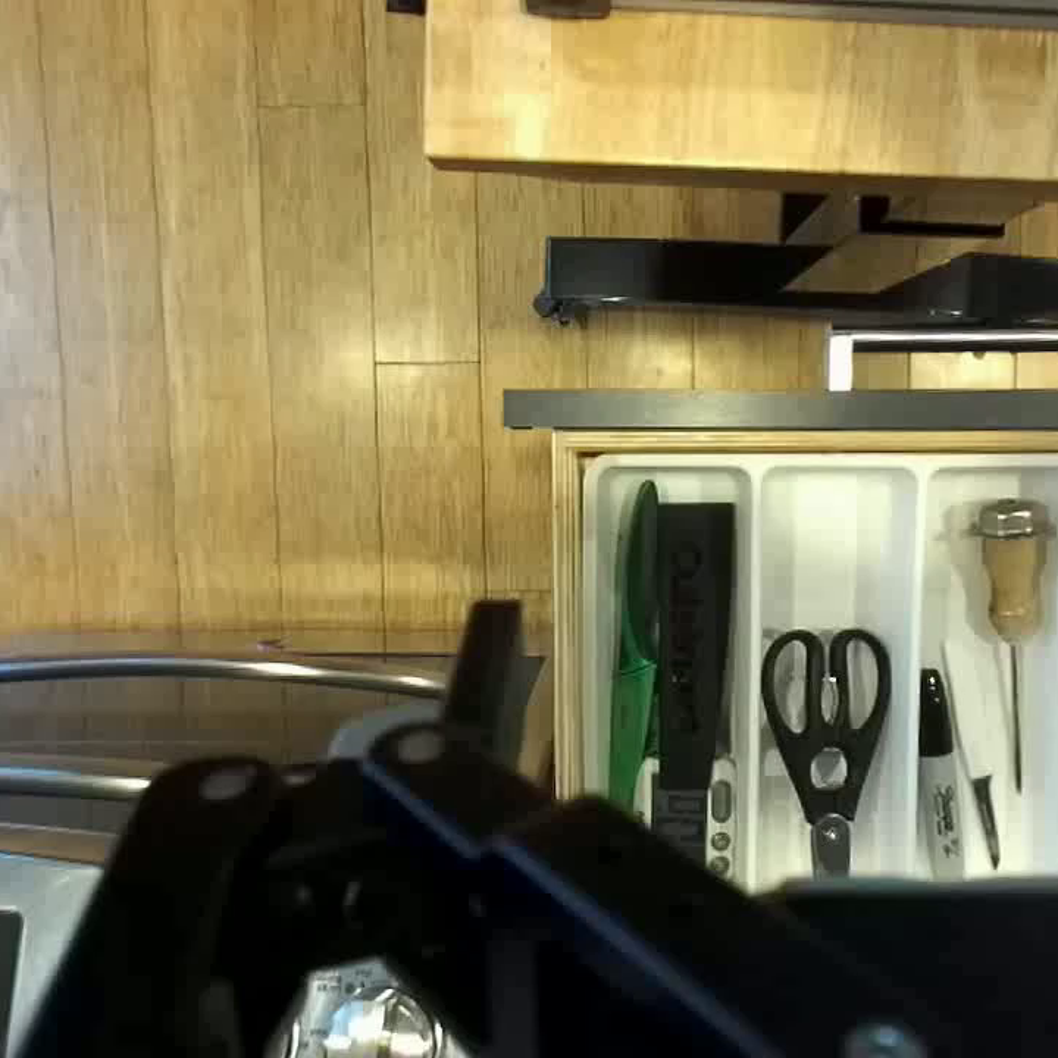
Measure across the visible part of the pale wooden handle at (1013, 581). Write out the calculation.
Actual span ≈ 6.3 cm
Edge pixels: (1013, 538), (1013, 642)
Span in pixels = 642 - 538 = 104 px
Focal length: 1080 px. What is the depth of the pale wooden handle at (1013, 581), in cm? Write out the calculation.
Depth = focal length × actual span / span in pixels = 1080 × 6.3 / 104 = 65.4 cm
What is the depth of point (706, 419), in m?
0.551
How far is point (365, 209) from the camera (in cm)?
142.4
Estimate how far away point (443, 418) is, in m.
1.454
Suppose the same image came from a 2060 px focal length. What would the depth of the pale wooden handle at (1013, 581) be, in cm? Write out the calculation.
Depth = focal length × actual span / span in pixels = 2060 × 6.3 / 104 = 124.8 cm
